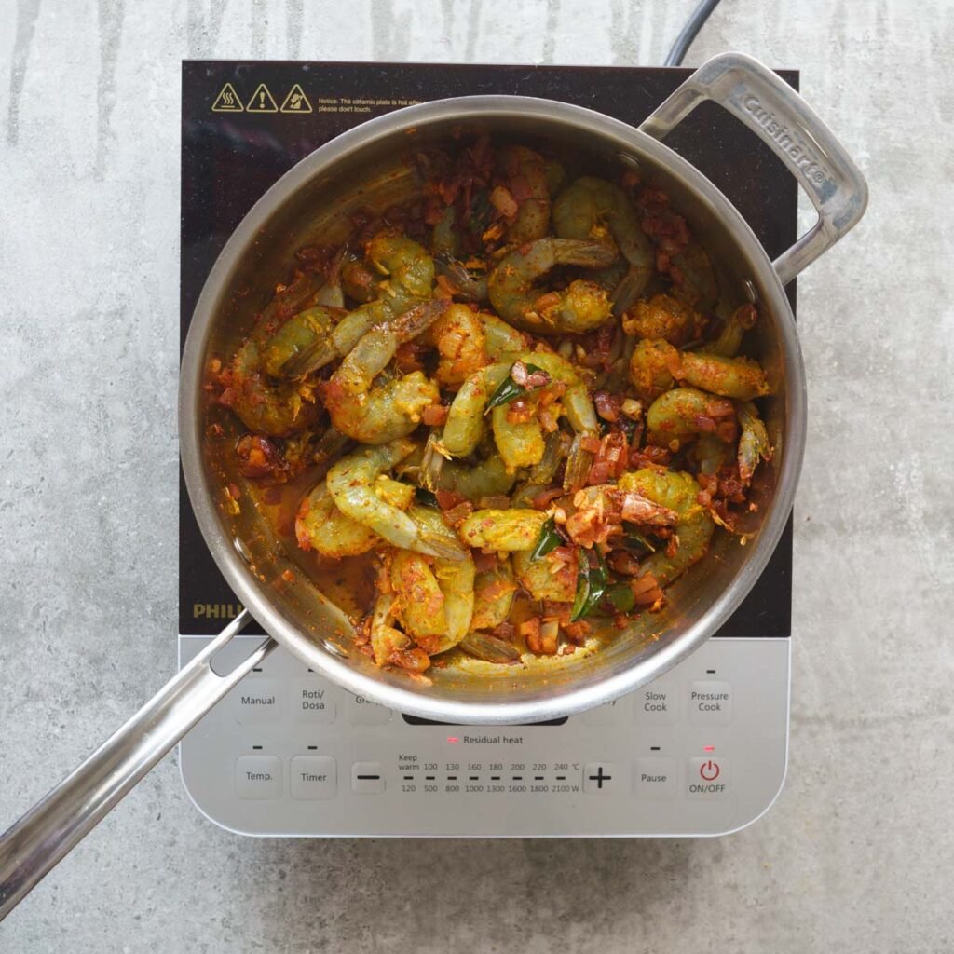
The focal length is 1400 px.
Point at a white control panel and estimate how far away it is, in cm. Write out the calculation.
Position in the image: (494, 770)
Endpoints: (184, 765), (785, 746)
Size in pixels = sqrt((785 - 184)^2 + (765 - 746)^2) = 601 px
Actual size: about 27.5 cm
Distance from the camera = focal length * actual size / size in pixels = 1400 * 27.5 / 601 = 64.1 cm
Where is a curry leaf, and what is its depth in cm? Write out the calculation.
Position in the image: (509, 390)
Endpoints: (483, 412), (539, 367)
Size in pixels = sqrt((539 - 483)^2 + (412 - 367)^2) = 72 px
Actual size: about 3.1 cm
Distance from the camera = focal length * actual size / size in pixels = 1400 * 3.1 / 72 = 60.3 cm
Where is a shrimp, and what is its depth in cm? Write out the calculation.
Position in the image: (378, 311)
Endpoints: (300, 375), (424, 248)
Size in pixels = sqrt((424 - 300)^2 + (375 - 248)^2) = 177 px
Actual size: about 7.9 cm
Distance from the camera = focal length * actual size / size in pixels = 1400 * 7.9 / 177 = 62.5 cm
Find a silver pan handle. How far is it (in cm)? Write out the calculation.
Position in the image: (784, 142)
Endpoints: (704, 63), (851, 227)
Size in pixels = sqrt((851 - 704)^2 + (227 - 63)^2) = 220 px
Actual size: about 8.9 cm
Distance from the camera = focal length * actual size / size in pixels = 1400 * 8.9 / 220 = 56.6 cm
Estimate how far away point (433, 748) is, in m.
0.639
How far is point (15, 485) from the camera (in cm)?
68.5
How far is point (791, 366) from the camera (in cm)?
56.4
